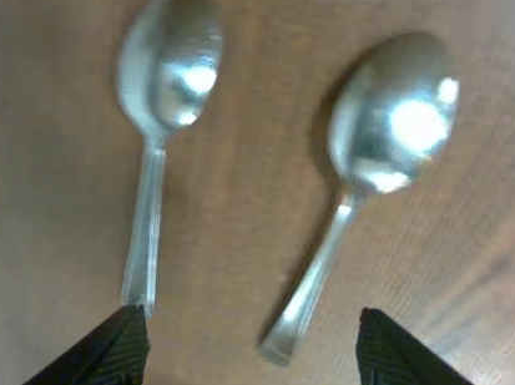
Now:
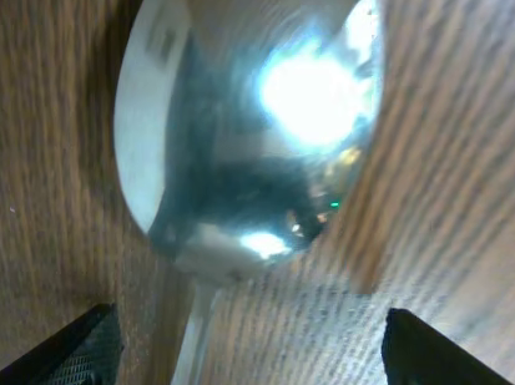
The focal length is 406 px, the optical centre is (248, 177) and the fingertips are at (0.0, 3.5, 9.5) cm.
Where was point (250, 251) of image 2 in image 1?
[379, 184]
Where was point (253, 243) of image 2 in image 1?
[377, 180]
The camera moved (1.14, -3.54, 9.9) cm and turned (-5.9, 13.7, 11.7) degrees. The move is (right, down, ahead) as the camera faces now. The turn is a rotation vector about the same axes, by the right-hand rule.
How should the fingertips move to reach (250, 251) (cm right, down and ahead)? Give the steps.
In image 1: (379, 184)
Lens distortion: small
Without the rotation = (379, 184) rotated by (5.9, -13.7, -11.7) degrees = (273, 127)
Disparity in y = 127 - 251 = -124 px
Pixels from centre = 127 - 177 = -50 px
Depth = (focal length * move down - pixels from centre * move ahead) / disparity = (406 * (-3.54) - (-50) * 9.9) / (-124) = (-1437.24 - (-495)) / (-124) = -942.24 / (-124) = 7.6 cm
Right of the camera = (x - centre x) * depth / focal length = (250 - 248) * 7.6 / 406 = 0.0 cm
Down from the camera = (y - centre y) * depth / focal length = (251 - 177) * 7.6 / 406 = 1.4 cm
From the fingertips = (right, down, depth) - fingertips = (0.0, 1.4, 7.6) - (0.0, 3.5, 9.5) = (0.0, -2.1, -1.9) cm
Is that point where the fingertips would close? no
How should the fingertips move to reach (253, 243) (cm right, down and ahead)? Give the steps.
In image 1: (377, 180)
Lens distortion: small
Without the rotation = (377, 180) rotated by (5.9, -13.7, -11.7) degrees = (271, 123)
Disparity in y = 123 - 243 = -120 px
Pixels from centre = 123 - 177 = -54 px
Depth = (focal length * move down - pixels from centre * move ahead) / disparity = (406 * (-3.54) - (-54) * 9.9) / (-120) = (-1437.24 - (-534.6)) / (-120) = -902.64 / (-120) = 7.5 cm
Right of the camera = (x - centre x) * depth / focal length = (253 - 248) * 7.5 / 406 = 0.1 cm
Down from the camera = (y - centre y) * depth / focal length = (243 - 177) * 7.5 / 406 = 1.2 cm
From the fingertips = (right, down, depth) - fingertips = (0.1, 1.2, 7.5) - (0.0, 3.5, 9.5) = (0.1, -2.3, -2.0) cm
Is that point where the fingertips would close? no
